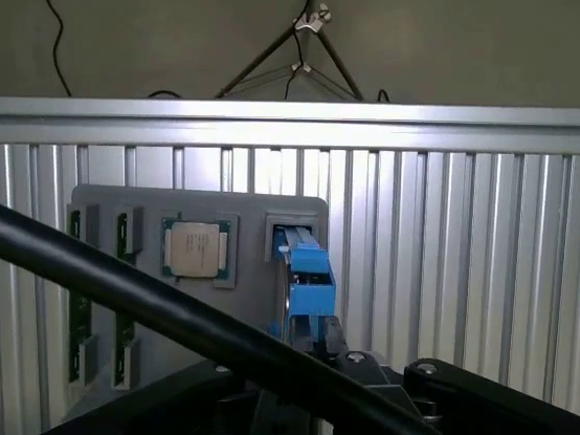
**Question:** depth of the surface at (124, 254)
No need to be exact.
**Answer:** The camera is 31 centimetres from the surface at (124, 254).

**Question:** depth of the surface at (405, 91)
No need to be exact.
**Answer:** The camera is 116 centimetres from the surface at (405, 91).

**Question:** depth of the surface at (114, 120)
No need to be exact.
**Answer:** The camera is 33 centimetres from the surface at (114, 120).

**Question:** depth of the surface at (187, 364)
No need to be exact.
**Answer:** The camera is 34 centimetres from the surface at (187, 364).

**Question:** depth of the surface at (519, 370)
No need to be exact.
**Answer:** The camera is 35 centimetres from the surface at (519, 370).

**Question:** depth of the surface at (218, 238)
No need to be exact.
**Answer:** The camera is 32 centimetres from the surface at (218, 238).

